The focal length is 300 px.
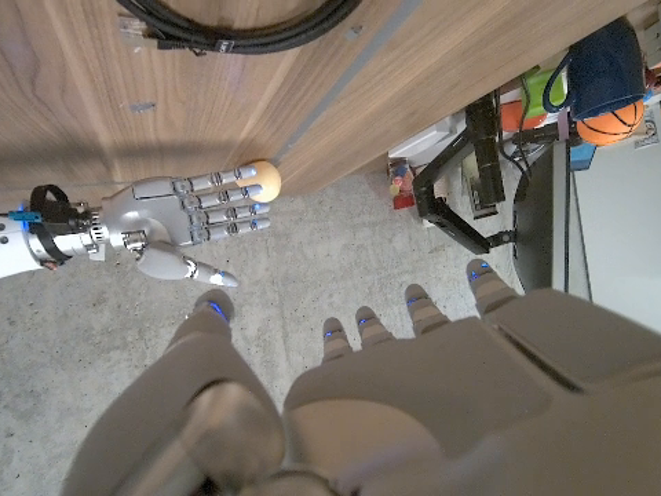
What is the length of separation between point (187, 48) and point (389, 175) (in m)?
0.867

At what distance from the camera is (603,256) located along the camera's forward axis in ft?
6.141

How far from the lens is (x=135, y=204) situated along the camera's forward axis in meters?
0.379

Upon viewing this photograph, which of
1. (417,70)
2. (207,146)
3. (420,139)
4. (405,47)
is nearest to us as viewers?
(405,47)

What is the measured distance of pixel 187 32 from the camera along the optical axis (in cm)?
22.3

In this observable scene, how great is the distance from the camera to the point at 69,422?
2.103ft

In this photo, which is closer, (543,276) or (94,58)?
(94,58)

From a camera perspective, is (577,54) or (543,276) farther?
(543,276)

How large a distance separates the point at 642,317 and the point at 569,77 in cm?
191.7

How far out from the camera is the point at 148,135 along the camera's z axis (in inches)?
15.05

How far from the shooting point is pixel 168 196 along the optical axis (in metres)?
0.395

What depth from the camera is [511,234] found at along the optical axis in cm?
91.0

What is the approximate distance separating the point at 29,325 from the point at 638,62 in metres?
1.146

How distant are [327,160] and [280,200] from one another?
1.084 feet

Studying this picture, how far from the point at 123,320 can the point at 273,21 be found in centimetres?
72.9

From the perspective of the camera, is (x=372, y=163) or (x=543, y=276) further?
(x=372, y=163)

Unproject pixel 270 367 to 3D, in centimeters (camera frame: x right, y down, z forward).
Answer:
(-17.7, 32.4, 88.0)

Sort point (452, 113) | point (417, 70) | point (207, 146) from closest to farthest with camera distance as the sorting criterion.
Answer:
point (417, 70) < point (207, 146) < point (452, 113)

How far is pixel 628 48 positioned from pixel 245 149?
0.553 m

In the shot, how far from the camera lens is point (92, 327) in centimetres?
68.2

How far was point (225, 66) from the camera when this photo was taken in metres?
0.286

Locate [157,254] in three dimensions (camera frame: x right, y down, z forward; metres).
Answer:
(-0.214, 0.008, 0.370)

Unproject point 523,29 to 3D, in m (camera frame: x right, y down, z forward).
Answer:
(0.201, -0.208, 0.335)
